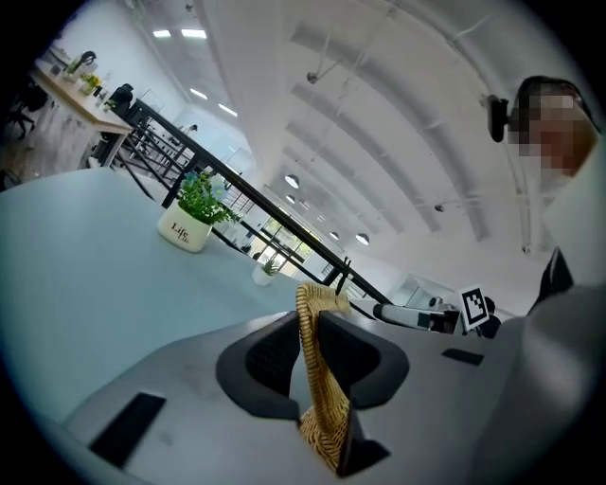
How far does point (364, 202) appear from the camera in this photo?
4787mm

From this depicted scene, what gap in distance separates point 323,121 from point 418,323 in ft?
14.077

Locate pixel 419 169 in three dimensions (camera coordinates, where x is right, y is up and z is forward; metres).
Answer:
(2.496, 1.605, 2.432)

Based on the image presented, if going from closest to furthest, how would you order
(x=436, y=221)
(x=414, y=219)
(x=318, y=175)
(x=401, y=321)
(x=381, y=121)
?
(x=401, y=321)
(x=381, y=121)
(x=436, y=221)
(x=414, y=219)
(x=318, y=175)

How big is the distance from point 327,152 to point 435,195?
320.5 centimetres

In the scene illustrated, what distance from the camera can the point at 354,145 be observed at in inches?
121.98

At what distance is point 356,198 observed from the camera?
490.7 centimetres

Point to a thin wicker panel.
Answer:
(319, 389)

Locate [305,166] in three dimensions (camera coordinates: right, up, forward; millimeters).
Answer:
(-5, 2923, 5102)

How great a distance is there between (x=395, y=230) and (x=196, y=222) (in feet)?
19.173

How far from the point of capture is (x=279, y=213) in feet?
3.146

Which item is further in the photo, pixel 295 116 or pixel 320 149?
pixel 320 149

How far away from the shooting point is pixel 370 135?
2.639 meters

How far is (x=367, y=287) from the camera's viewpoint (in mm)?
1114

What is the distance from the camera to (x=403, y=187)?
3182 mm

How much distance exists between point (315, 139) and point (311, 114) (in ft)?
2.694

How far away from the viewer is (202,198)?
261mm

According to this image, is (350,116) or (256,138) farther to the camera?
(256,138)
